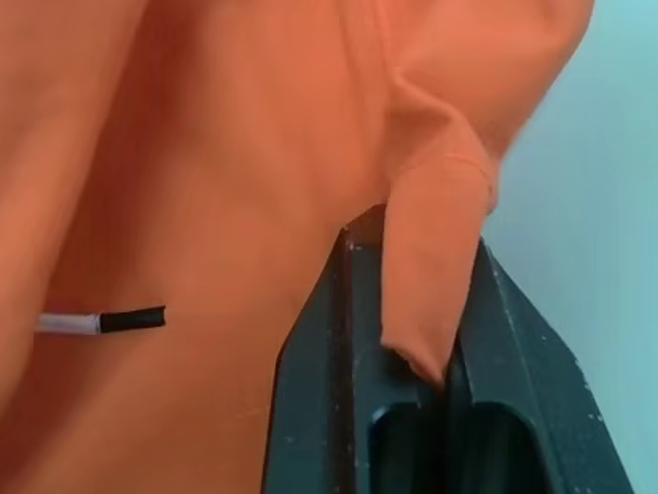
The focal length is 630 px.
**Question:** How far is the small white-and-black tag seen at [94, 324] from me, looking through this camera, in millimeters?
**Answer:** Approximately 87 millimeters

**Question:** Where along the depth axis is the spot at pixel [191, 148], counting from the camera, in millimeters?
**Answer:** Approximately 98 millimeters

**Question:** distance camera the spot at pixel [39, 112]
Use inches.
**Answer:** Approximately 2.9 inches

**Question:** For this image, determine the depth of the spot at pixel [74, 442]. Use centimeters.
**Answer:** Approximately 8.3 centimeters

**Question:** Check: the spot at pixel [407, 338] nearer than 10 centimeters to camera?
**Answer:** Yes

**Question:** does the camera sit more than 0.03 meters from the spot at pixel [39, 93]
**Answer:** Yes

